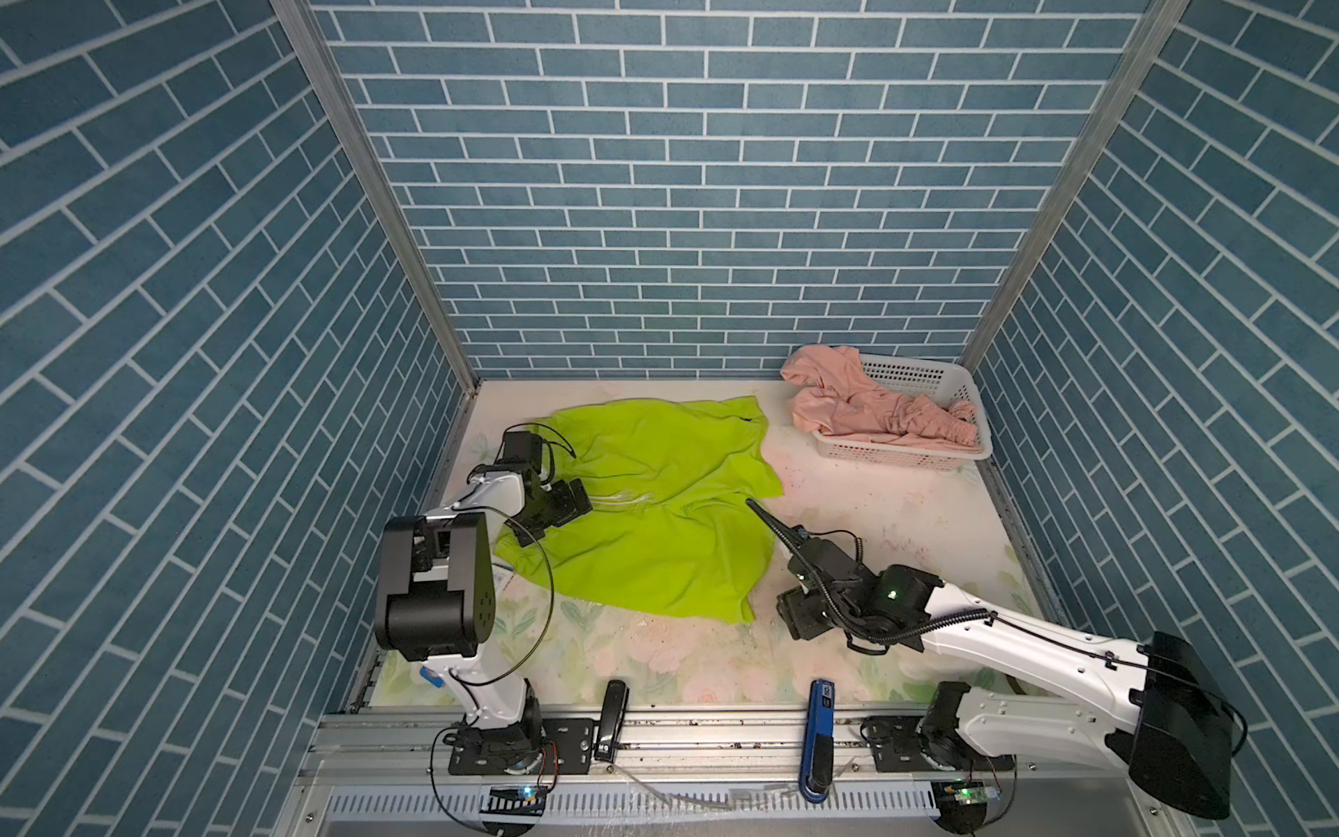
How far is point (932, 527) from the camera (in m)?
0.988
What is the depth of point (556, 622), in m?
0.874
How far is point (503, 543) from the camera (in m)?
0.924
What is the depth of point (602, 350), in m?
1.235
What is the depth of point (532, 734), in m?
0.674
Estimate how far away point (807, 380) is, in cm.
110.9
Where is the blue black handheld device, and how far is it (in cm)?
(815, 777), 68.6 cm
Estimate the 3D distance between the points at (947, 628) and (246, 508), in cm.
82.9
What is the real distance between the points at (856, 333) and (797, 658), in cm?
71.5
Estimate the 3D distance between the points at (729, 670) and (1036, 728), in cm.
42.3
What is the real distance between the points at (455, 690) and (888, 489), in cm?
83.2
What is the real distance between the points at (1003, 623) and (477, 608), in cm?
51.3
